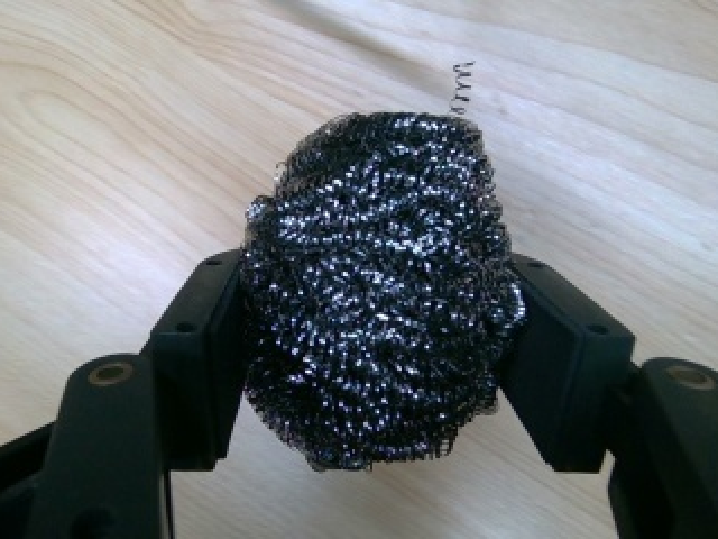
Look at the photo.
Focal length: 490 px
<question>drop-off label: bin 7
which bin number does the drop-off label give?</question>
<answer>bin 7</answer>
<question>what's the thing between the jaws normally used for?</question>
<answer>scrubbing pots and pans</answer>
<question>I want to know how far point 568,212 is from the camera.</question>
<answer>Roughly 6.2 inches from the viewpoint.</answer>
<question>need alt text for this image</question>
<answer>A robot gripper holding a metal scouring pad over a light wood-grain surface.</answer>
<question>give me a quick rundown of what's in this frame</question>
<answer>A black two-jaw gripper has a shiny metal scouring pad between its fingers. Behind it is a light surface with wood grain, and a loose curl of wire sticks out from the top of the pad.</answer>
